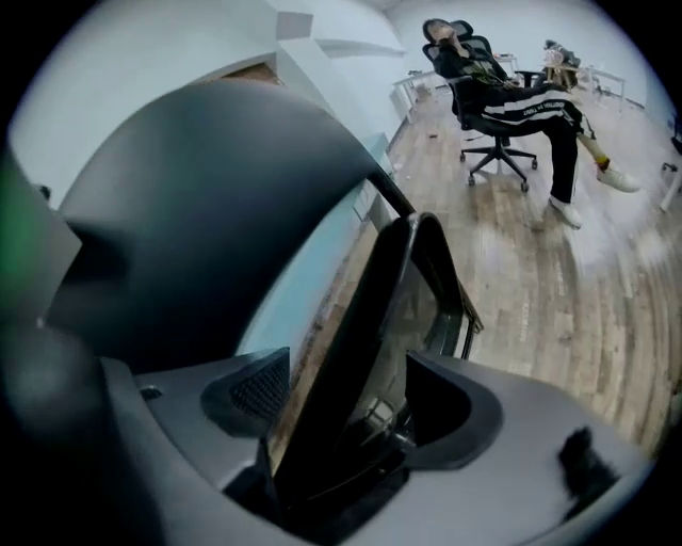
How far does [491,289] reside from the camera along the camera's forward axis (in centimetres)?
60.6

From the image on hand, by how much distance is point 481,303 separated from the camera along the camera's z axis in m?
0.611

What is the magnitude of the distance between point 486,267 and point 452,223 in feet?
1.169

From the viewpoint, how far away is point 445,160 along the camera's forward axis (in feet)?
3.901

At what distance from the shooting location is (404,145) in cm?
173.7

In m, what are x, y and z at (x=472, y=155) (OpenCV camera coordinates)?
(1.157, -1.064, 1.040)

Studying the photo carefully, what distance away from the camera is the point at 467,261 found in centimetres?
73.2

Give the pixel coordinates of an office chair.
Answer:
(469, 98)

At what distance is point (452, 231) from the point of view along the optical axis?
2.805 ft

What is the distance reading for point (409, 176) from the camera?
1332 mm

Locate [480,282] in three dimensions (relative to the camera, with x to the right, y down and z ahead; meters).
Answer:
(0.658, 0.047, 0.653)

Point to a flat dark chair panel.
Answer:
[373,309]

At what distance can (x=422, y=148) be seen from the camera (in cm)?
148.1
